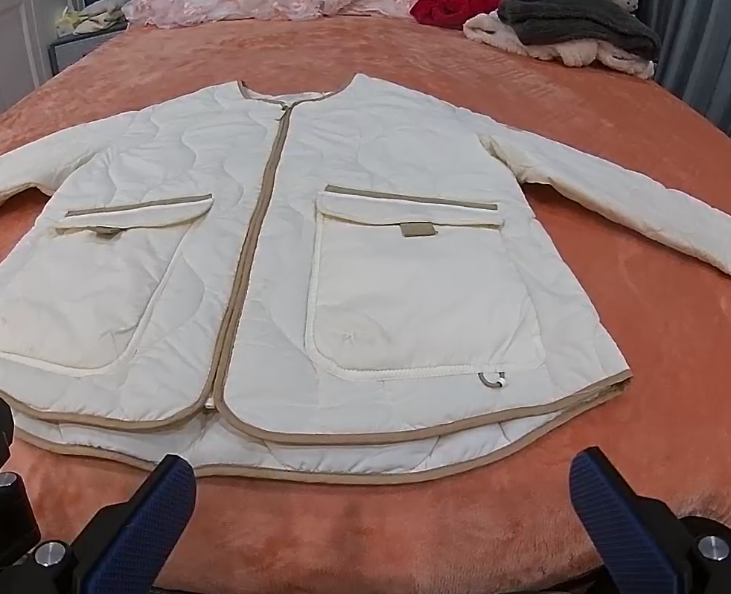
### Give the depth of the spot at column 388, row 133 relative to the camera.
510 millimetres

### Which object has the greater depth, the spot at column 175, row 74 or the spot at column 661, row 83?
the spot at column 661, row 83

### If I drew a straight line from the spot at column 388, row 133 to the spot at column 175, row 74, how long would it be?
570 millimetres

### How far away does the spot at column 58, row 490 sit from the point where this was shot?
223 millimetres

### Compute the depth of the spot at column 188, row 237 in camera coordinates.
367 millimetres

